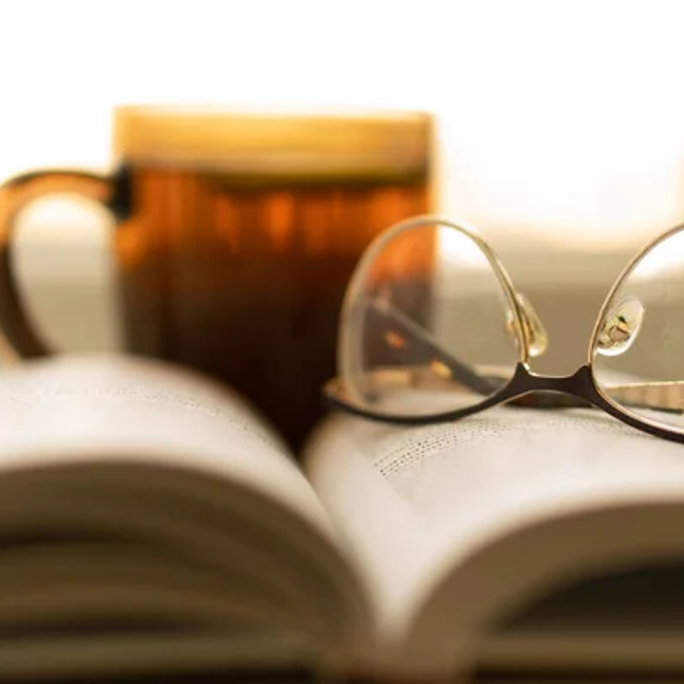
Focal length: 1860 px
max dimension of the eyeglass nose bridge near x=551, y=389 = 2.2 cm
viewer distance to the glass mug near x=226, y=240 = 49.1 cm
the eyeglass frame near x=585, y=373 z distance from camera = 42.7 cm
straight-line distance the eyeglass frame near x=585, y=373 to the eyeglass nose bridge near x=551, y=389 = 1.0 cm
